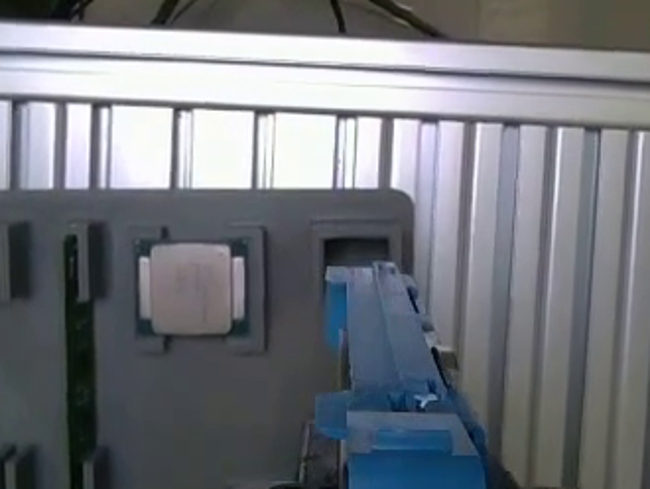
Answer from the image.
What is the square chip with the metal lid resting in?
The square chip is resting in a holder on the grey fixture.
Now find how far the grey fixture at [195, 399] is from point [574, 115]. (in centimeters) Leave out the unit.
22.8
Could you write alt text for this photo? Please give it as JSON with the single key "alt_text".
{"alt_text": "A blue gripper reaches over a grey fixture holding a square processor chip and a narrow green circuit board, on a ribbed metal surface."}
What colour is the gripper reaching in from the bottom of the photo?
The gripper is blue.
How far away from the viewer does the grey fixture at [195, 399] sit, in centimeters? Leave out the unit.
37.8
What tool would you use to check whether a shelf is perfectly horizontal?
A spirit level
